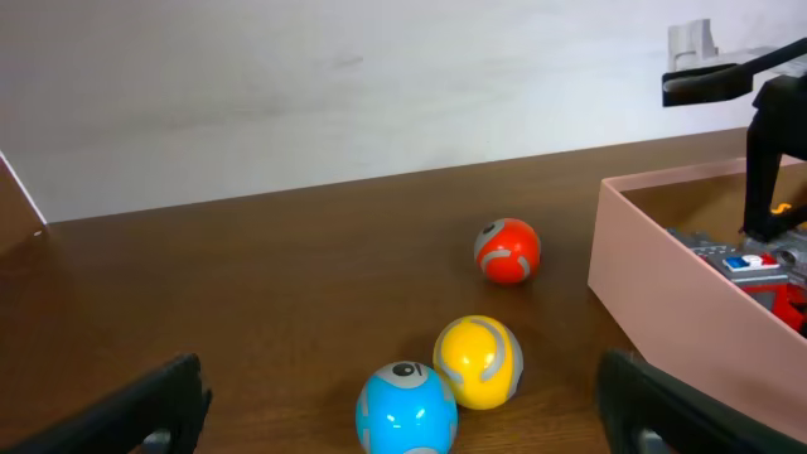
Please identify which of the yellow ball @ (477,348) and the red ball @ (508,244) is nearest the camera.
the yellow ball
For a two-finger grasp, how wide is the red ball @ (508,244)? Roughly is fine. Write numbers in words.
two inches
